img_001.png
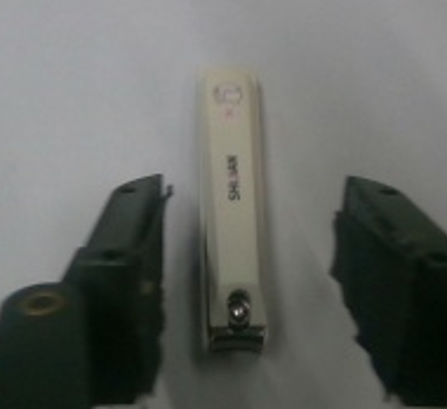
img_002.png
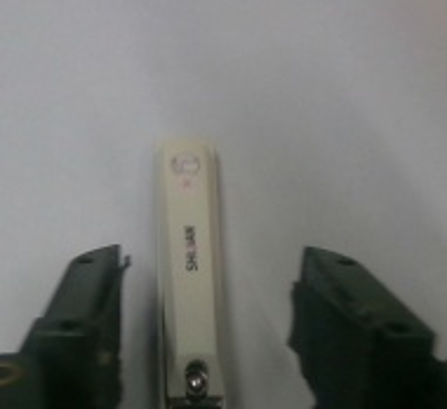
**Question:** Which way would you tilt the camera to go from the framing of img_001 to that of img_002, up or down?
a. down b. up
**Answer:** b

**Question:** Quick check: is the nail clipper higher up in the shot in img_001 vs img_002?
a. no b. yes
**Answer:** b

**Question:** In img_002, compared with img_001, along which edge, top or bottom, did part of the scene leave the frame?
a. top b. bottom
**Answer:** b

